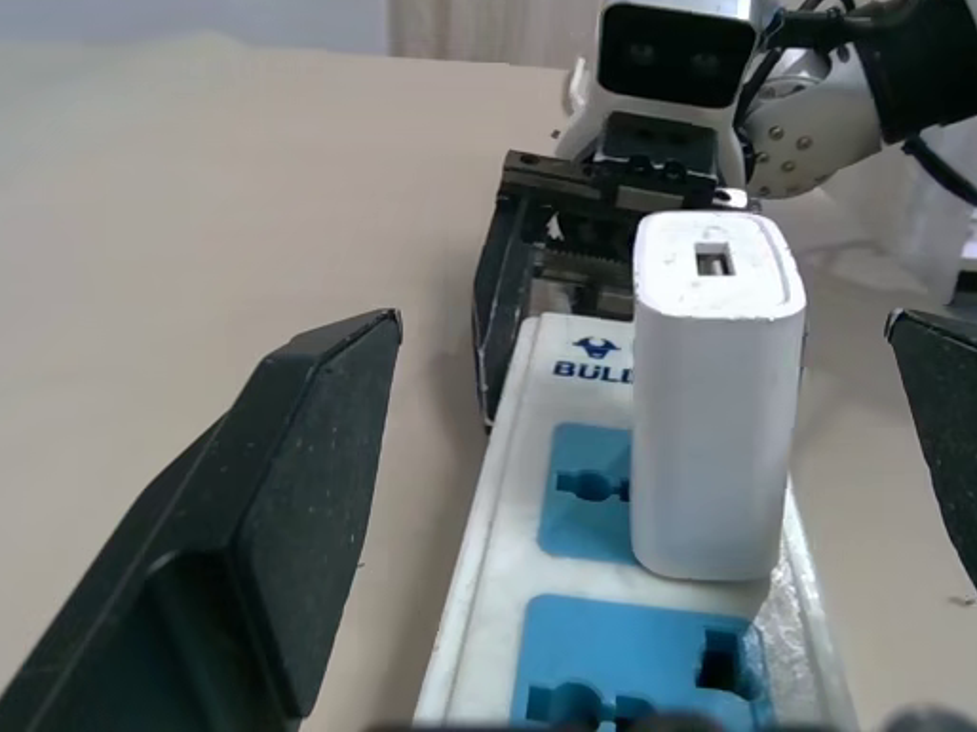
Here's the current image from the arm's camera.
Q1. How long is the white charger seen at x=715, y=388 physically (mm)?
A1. 63 millimeters

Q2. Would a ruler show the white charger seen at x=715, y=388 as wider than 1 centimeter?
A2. yes

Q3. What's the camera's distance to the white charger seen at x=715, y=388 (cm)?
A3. 11.1 centimeters

